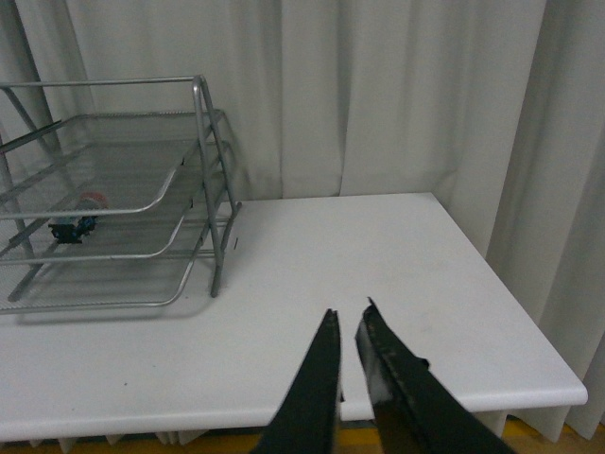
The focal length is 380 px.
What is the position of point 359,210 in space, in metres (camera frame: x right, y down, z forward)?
(0.107, -0.040, 0.713)

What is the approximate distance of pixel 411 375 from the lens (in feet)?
0.237

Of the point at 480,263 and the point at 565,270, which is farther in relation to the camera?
the point at 565,270

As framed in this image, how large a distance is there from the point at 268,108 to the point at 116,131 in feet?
0.884

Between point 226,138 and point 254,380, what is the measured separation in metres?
0.450

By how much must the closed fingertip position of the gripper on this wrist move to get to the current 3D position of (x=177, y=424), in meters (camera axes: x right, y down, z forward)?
(-0.129, 0.163, 0.258)

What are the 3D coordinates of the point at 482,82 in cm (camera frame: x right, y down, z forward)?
(30.4, -25.2, 63.2)

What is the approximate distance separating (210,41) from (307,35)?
0.157 metres

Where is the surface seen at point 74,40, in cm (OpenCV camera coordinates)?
(-37.0, -30.9, 60.2)

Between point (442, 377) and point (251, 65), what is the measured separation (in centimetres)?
54.6

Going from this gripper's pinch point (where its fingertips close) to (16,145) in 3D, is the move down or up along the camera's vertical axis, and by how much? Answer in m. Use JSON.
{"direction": "up", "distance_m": 0.144}

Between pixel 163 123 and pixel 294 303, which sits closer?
pixel 294 303

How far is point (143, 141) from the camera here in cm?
66.0

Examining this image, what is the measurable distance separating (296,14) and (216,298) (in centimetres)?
44.3

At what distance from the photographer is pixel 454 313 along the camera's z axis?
47.4 centimetres

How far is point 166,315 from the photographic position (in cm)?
48.4

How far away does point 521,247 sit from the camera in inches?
31.25

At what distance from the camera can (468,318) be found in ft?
1.530

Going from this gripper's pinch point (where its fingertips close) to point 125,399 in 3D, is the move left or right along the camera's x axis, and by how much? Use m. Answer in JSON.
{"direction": "left", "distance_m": 0.190}

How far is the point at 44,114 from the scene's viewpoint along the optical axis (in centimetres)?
63.8

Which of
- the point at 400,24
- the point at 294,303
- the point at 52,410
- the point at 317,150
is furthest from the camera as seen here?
the point at 317,150

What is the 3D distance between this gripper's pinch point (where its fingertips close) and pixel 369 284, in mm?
441

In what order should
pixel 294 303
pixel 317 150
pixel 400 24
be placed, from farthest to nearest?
pixel 317 150
pixel 400 24
pixel 294 303

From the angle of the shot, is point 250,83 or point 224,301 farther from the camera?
point 250,83

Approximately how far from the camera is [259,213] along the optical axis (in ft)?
2.344

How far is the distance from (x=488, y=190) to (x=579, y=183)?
145 mm

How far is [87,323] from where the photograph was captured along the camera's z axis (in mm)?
478
